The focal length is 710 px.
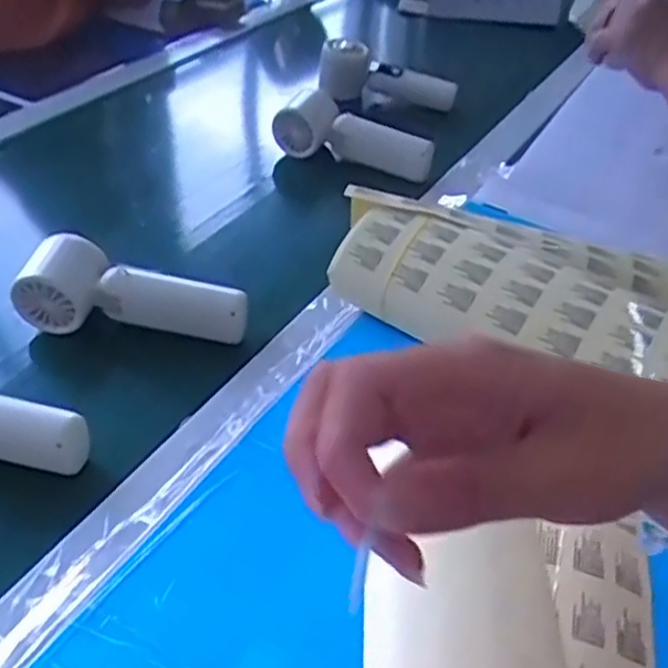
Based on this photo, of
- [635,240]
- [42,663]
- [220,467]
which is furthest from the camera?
[635,240]

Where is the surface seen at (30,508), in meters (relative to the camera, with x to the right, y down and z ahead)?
(-0.178, 0.102, 0.416)

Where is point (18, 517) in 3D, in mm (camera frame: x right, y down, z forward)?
(-183, 106, 411)

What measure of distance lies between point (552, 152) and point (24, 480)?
2.345 feet

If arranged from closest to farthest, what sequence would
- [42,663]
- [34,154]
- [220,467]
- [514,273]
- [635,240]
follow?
[42,663] → [220,467] → [514,273] → [635,240] → [34,154]

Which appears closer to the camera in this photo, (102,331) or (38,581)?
(38,581)

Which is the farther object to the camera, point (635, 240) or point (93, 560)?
point (635, 240)

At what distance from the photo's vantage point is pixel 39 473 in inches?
16.99

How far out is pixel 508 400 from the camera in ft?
0.68

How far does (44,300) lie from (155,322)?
78mm

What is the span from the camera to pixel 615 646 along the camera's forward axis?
0.35 metres

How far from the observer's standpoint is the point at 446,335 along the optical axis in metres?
0.49

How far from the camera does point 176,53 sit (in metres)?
1.06

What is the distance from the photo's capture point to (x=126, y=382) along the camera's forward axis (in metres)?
0.55

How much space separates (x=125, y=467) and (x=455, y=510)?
426 mm

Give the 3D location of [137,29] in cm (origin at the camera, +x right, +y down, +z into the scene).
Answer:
(-28.5, -44.2, 103.0)

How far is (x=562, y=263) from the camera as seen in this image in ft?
1.71

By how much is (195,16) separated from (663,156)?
2.184ft

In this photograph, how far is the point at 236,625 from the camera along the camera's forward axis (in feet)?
1.16

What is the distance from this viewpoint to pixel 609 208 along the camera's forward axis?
99.0 cm

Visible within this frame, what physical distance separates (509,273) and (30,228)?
129.1 centimetres

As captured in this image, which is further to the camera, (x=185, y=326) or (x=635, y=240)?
(x=635, y=240)

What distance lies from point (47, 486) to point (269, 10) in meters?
1.36
